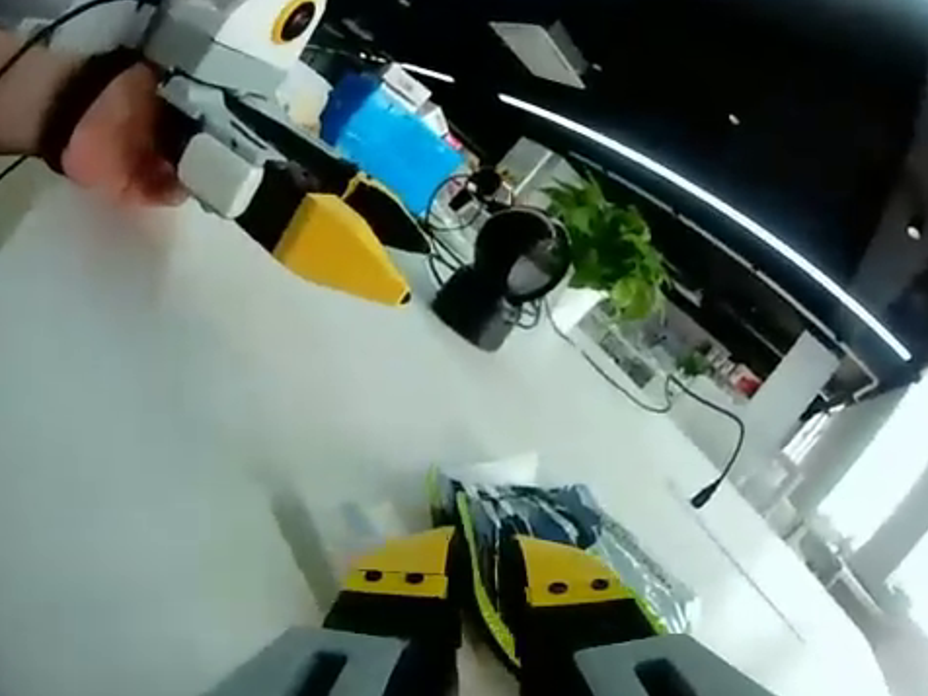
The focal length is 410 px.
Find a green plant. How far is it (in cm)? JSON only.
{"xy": [607, 234], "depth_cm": 80.6}
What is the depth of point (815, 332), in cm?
421.9
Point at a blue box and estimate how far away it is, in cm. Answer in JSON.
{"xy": [392, 143], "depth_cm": 55.6}
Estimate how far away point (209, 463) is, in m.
0.10
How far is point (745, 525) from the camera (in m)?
0.57
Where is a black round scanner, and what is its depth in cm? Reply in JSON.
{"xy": [484, 271], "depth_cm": 37.1}
